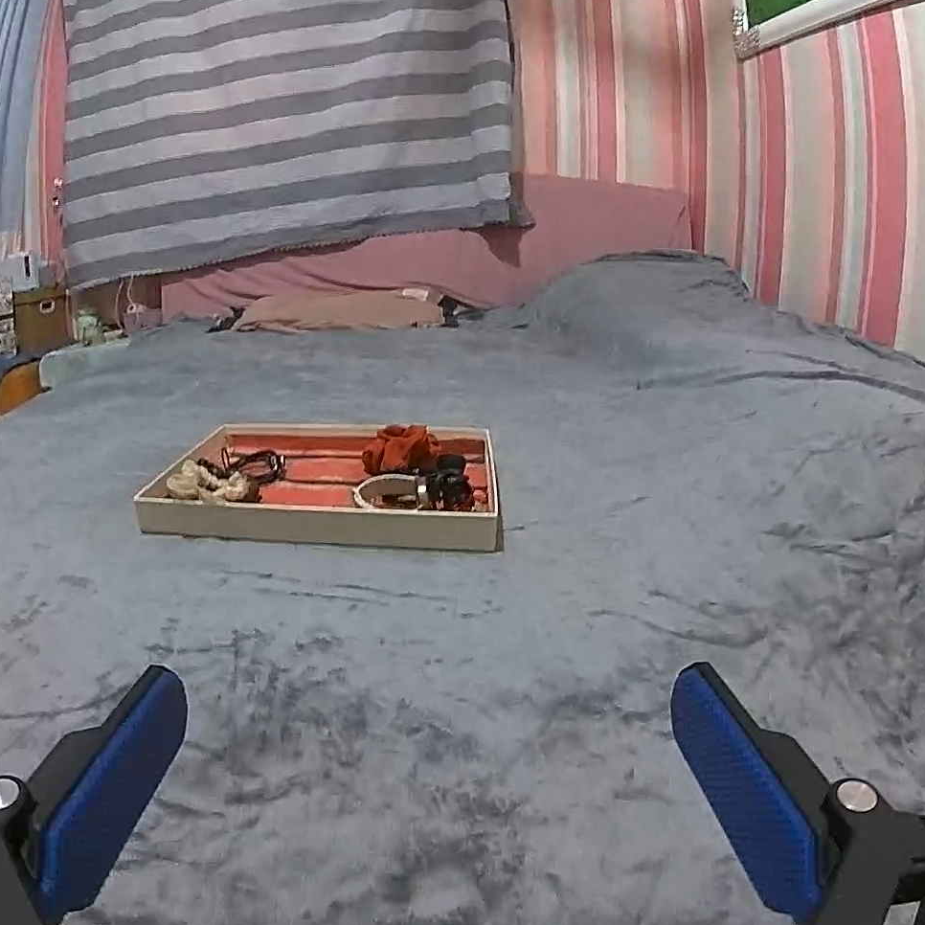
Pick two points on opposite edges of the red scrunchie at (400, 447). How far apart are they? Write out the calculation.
Real size ~ 8.6 cm
Edge pixels: (362, 452), (439, 445)
Apparent size = sqrt((439 - 362)**2 + (452 - 445)**2) = 77 px
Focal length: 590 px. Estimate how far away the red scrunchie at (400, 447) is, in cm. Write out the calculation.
Depth = focal length * real size / apparent size = 590 * 8.6 / 77 = 65.9 cm
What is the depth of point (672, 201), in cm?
190.5
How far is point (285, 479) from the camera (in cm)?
63.5
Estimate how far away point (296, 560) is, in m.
0.470
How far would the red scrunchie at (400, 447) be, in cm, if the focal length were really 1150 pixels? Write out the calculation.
Depth = focal length * real size / apparent size = 1150 * 8.6 / 77 = 128.4 cm
